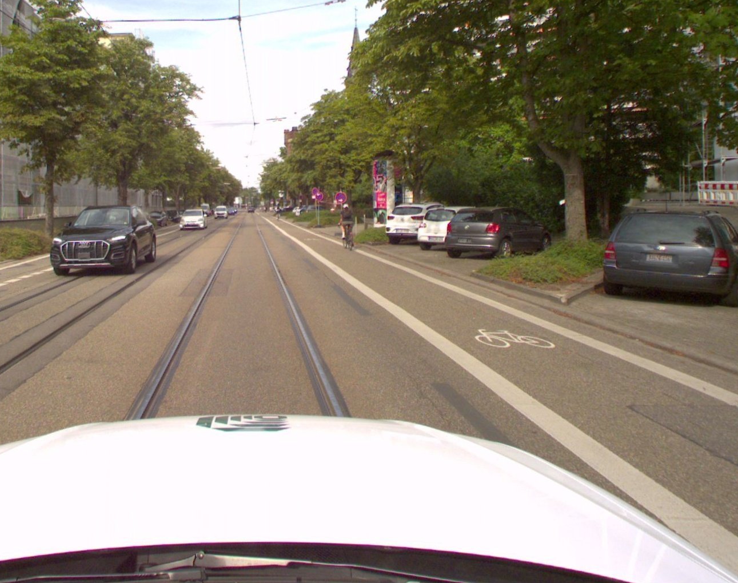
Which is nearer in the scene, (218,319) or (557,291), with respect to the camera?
(218,319)

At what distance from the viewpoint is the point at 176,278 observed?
11530mm

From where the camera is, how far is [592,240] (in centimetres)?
1493

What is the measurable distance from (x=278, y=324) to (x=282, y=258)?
9.62 m

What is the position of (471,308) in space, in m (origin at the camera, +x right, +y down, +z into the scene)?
(1.38, 0.20, 8.98)

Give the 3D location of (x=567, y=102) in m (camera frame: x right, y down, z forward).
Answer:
(4.18, -4.17, 13.13)

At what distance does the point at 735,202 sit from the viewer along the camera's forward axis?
87.8ft

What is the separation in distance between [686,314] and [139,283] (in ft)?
29.4

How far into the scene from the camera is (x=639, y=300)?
399 inches

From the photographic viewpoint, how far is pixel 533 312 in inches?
354

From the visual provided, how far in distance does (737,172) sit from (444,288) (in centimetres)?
2421

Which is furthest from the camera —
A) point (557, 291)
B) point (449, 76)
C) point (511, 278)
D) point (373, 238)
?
point (373, 238)

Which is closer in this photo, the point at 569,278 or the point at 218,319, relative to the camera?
the point at 218,319

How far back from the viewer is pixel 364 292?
1030cm

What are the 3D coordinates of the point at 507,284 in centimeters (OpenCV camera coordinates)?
(238, -20, 1127)

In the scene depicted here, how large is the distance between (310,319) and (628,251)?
5.31m

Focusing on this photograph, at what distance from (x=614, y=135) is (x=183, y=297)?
51.4 ft

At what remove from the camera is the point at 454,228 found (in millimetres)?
16616

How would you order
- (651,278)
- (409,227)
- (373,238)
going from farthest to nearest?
(373,238), (409,227), (651,278)

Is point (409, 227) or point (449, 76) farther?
point (409, 227)

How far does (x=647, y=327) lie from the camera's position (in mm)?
7963

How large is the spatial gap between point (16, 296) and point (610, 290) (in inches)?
402

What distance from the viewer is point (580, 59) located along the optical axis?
13385 millimetres
